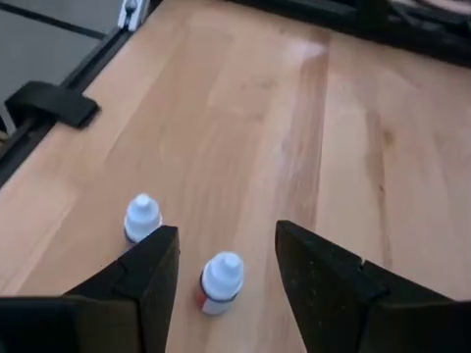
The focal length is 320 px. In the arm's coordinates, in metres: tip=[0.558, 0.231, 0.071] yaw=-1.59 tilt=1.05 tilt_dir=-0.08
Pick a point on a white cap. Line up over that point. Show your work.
White cap: pixel (142, 219)
Where the gripper would land: (217, 265)
Error right in the image: about -0.032 m
Error up in the image: about 0.019 m
Image right, in the arm's axes = (cos(yaw), sin(yaw)) = (cos(-1.59), sin(-1.59)) = (-0.019, -1.000)
Image up, in the arm's axes = (-sin(yaw), cos(yaw)) = (1.000, -0.019)
Move = error right * image right + error up * image up = -0.032 * (-0.019, -1.000) + 0.019 * (1.000, -0.019) = (0.020, 0.032) m
Target = tip + move = (0.558, 0.231) + (0.020, 0.032) = (0.578, 0.263) m
Distance to move = sqrt(0.020^2 + 0.032^2) = 0.038 m
Lined up already (within 0.02 m)? 0.038 >= 0.02, so no
